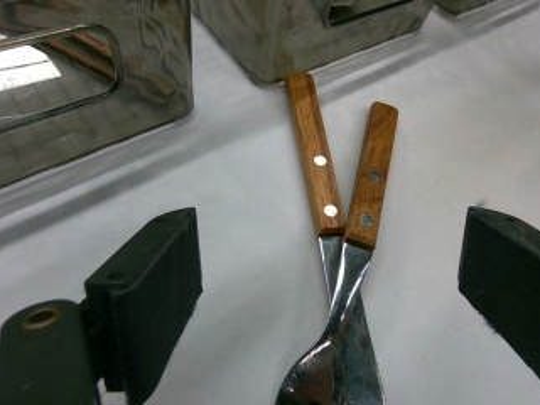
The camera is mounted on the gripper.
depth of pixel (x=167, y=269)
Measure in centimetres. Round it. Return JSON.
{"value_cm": 8}
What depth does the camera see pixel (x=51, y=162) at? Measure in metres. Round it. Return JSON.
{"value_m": 0.16}
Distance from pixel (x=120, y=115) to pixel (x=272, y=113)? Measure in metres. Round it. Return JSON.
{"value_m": 0.08}
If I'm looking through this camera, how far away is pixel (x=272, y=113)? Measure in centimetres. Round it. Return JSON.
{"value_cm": 20}
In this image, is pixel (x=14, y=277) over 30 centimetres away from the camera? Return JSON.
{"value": false}
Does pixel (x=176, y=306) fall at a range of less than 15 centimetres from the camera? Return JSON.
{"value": true}
